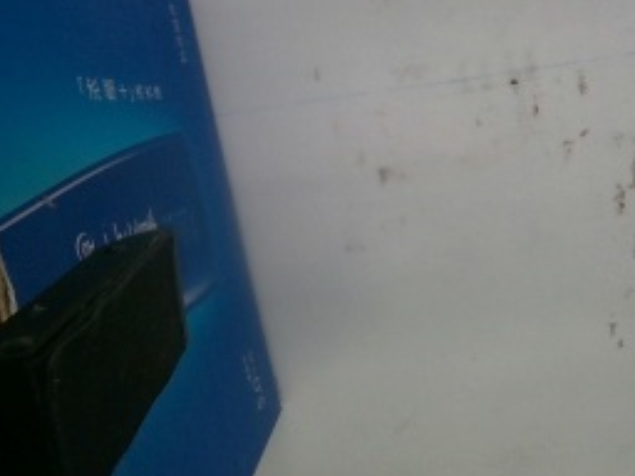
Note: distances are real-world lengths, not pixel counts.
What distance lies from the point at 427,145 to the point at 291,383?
0.15 m

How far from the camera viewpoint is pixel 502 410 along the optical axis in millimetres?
291

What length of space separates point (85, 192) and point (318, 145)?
133 mm

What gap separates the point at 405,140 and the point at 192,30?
11.4cm

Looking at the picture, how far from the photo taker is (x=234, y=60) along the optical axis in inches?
10.39

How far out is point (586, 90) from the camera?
241 millimetres

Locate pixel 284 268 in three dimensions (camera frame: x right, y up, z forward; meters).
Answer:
(-0.017, -0.016, 0.288)

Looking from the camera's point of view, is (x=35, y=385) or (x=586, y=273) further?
(x=586, y=273)

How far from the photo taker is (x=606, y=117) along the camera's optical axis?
24.3 centimetres

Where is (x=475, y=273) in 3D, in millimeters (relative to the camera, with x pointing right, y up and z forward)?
(82, -19, 273)

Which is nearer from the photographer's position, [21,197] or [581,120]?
[21,197]

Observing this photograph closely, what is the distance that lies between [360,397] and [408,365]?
33 mm

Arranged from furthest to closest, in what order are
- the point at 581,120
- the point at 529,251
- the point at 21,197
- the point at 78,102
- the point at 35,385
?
the point at 529,251 > the point at 581,120 > the point at 78,102 > the point at 21,197 > the point at 35,385

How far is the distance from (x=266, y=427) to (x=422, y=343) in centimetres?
9.2

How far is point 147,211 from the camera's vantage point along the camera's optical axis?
0.19 meters

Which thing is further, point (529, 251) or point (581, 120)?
point (529, 251)

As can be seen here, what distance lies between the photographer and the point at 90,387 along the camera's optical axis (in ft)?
0.23

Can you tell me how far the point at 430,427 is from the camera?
300 millimetres

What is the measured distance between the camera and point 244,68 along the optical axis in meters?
0.26

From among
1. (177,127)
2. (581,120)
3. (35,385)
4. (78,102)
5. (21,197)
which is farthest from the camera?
(581,120)

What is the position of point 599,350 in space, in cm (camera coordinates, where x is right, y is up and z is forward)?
(14.9, -6.0, 27.4)

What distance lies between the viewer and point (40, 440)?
0.06m

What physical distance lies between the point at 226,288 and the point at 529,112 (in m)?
0.17
